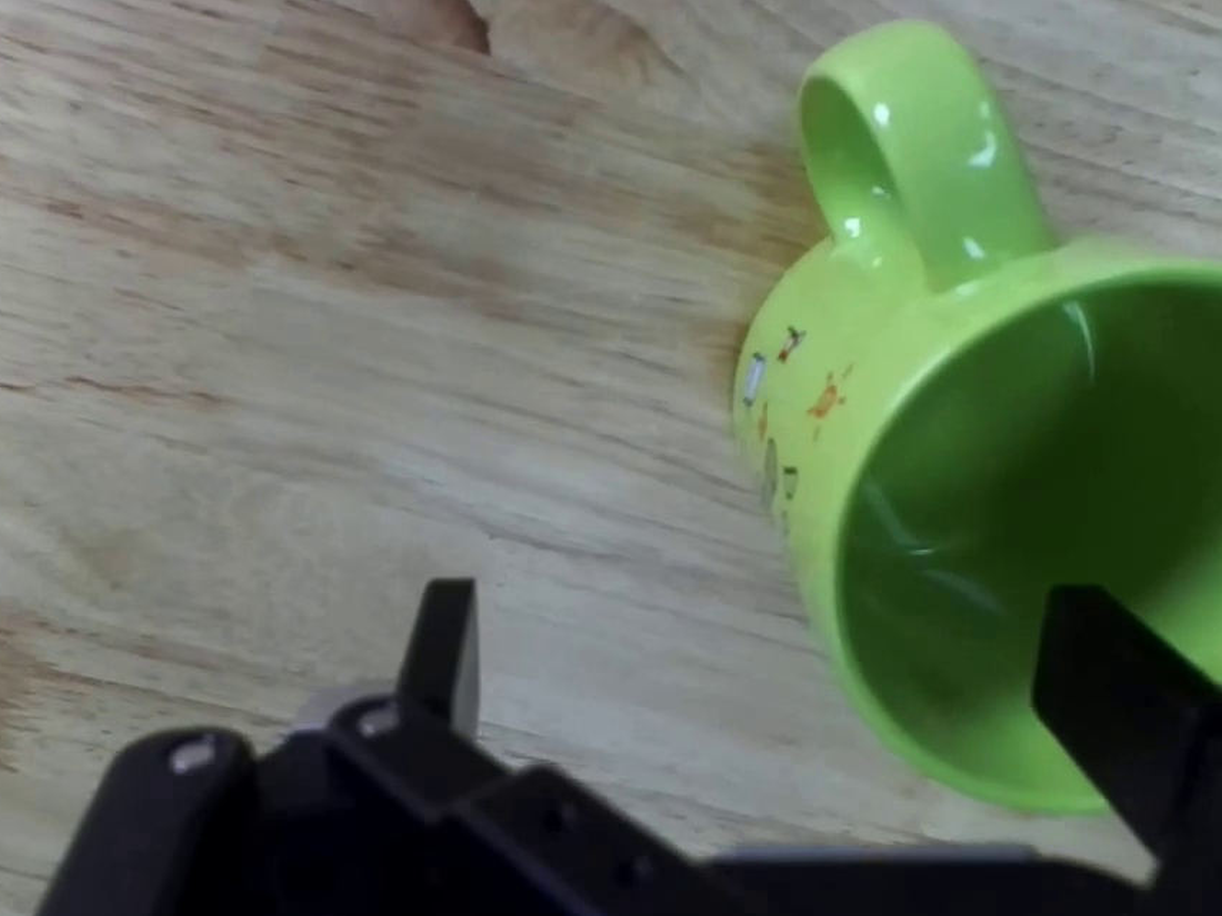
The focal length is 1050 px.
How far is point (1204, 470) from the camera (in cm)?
18.6
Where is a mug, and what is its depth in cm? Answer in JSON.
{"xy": [1041, 409], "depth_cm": 23.2}
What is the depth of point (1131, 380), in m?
0.212
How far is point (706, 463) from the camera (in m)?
0.245
